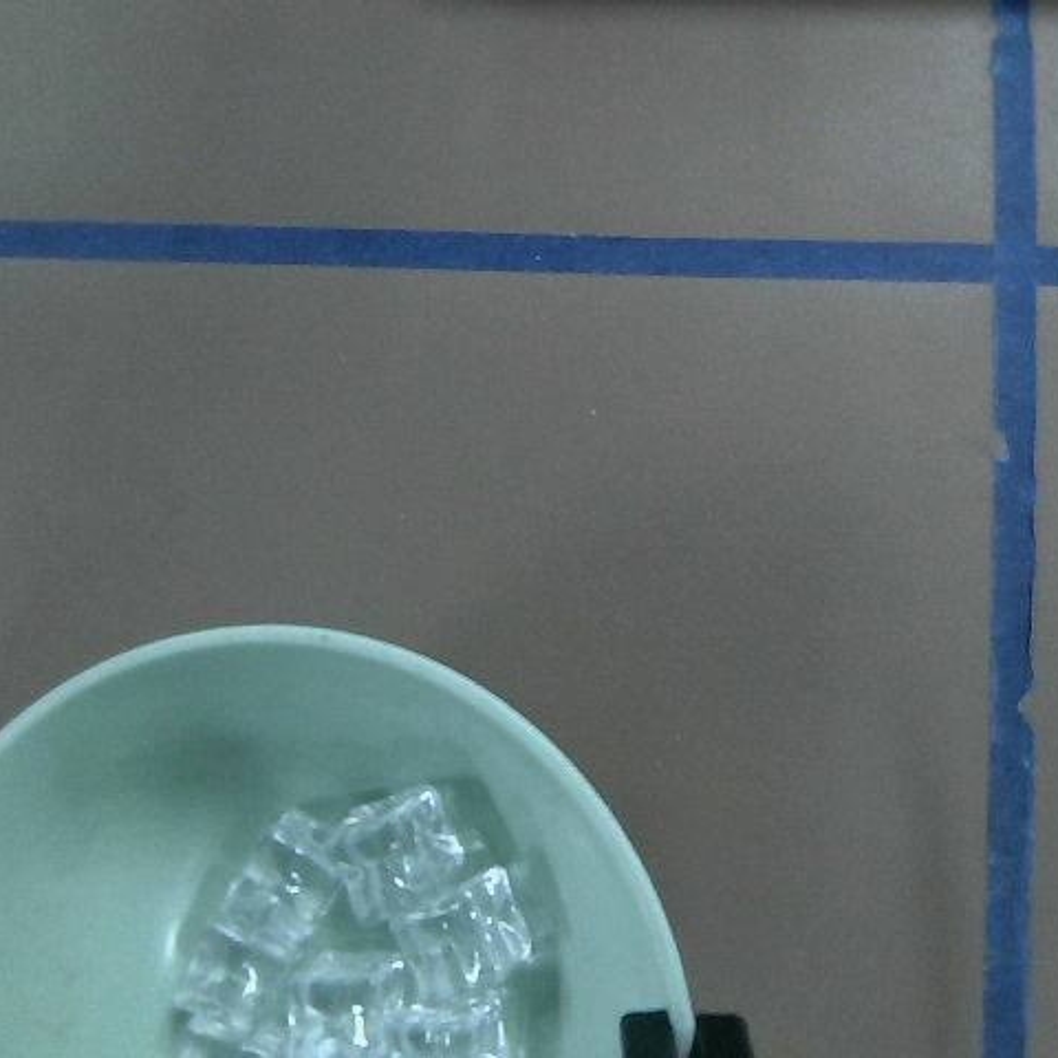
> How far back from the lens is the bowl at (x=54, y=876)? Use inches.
7.9 inches
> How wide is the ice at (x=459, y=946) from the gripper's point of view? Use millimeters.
27 millimeters
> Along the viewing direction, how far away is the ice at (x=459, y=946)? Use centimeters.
21.6 centimeters
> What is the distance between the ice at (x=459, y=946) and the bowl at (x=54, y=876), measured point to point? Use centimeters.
8.2 centimeters
